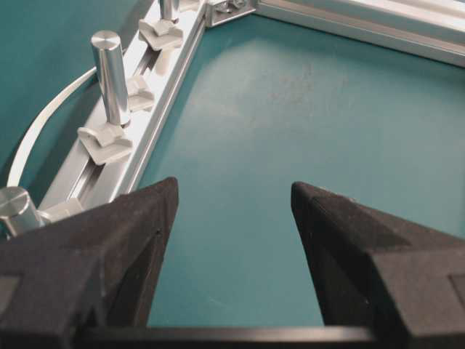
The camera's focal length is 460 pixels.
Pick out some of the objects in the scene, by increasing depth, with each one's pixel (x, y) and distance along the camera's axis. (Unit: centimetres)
- metal cylindrical peg: [18, 211]; 14.4 cm
- metal cylindrical peg: [107, 53]; 19.0 cm
- white cable: [27, 142]; 25.0 cm
- aluminum profile rail: [164, 71]; 25.4 cm
- aluminum profile rail: [433, 29]; 31.0 cm

